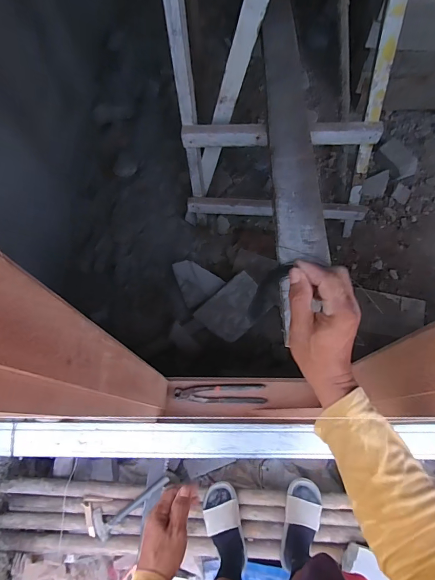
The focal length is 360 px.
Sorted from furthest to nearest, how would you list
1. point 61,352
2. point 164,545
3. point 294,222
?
1. point 294,222
2. point 164,545
3. point 61,352

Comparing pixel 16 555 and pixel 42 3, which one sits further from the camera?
pixel 42 3

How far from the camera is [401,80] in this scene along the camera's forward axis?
5.520 ft

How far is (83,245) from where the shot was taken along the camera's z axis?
1.633 metres

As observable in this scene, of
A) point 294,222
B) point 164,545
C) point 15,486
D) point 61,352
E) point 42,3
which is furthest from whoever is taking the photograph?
point 42,3

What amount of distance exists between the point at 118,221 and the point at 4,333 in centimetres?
151.0

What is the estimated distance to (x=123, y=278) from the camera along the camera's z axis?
62.10 inches

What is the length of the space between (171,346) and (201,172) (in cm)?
68.4

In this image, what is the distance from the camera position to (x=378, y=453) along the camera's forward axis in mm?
318

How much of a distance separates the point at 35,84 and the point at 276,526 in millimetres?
1843

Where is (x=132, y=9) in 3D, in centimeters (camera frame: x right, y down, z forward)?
(-39.7, -130.8, 183.8)

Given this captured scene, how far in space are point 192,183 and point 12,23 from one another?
852 millimetres

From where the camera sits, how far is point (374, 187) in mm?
1703

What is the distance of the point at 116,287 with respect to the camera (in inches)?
60.88

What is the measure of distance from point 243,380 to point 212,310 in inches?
23.35

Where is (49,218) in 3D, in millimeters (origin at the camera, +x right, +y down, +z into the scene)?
(-717, -297, 1616)

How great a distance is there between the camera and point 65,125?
172.0 cm

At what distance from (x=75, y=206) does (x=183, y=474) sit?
1.232m

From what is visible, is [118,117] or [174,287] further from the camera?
[118,117]

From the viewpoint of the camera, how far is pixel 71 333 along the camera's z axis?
348 mm

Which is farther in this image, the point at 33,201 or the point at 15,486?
the point at 33,201

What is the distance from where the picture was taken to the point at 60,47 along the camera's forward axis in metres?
1.669

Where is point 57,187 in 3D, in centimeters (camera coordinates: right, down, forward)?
(-70.2, -43.9, 166.7)
